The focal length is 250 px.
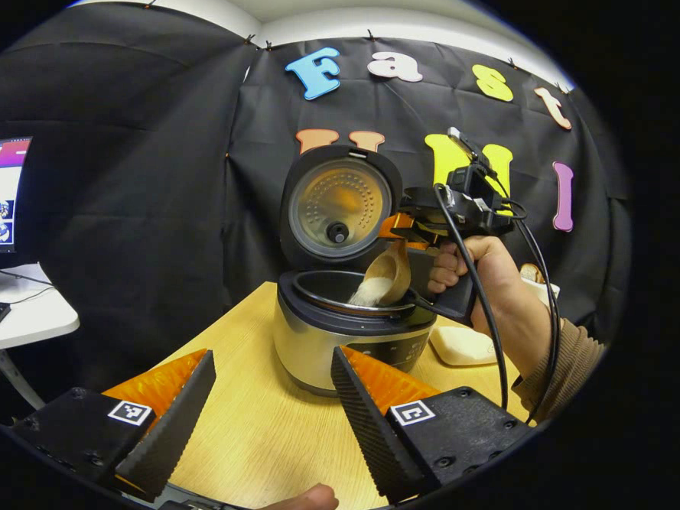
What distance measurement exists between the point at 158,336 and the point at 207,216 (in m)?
0.52

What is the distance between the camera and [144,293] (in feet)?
1.84

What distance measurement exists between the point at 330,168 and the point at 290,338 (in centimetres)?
27.5

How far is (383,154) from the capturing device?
728 mm

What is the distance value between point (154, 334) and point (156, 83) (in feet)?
3.27

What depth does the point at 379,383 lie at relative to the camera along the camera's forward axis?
10.3cm

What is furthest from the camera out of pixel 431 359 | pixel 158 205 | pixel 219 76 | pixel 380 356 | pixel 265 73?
pixel 265 73

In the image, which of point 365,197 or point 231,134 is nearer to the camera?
point 365,197

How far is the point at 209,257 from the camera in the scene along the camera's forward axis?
75.8cm

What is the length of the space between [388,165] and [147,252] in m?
0.70

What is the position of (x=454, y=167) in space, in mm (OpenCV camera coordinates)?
(386, -303, 673)

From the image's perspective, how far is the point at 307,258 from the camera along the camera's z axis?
0.40m

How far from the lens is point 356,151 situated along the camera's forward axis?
0.34m

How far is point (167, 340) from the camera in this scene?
0.64 meters

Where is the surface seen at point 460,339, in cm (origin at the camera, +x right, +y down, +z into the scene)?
(25.2, 18.4, 41.7)

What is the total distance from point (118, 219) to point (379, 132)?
2.895 ft

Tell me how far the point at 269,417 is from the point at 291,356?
0.298 feet

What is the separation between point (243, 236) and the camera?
32.18 inches

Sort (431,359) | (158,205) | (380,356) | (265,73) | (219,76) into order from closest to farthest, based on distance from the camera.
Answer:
(380,356) < (431,359) < (158,205) < (219,76) < (265,73)

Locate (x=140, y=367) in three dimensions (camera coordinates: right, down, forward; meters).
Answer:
(-0.659, 0.469, 0.543)

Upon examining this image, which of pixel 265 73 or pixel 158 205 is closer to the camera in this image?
pixel 158 205

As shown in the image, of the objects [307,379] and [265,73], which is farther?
[265,73]

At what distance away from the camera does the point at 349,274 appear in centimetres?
42.1
